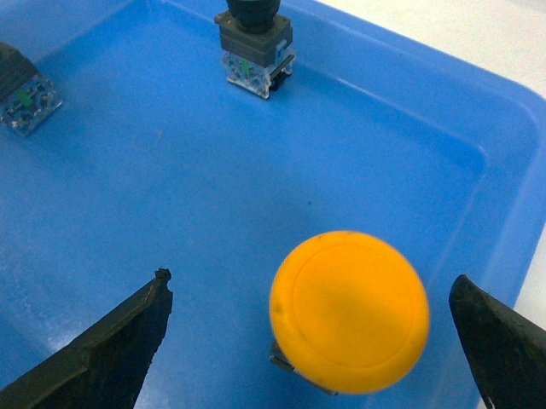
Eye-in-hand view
farther from viewpoint the spot at [219, 203] vs the yellow cap at [350, 311]	The spot at [219, 203]
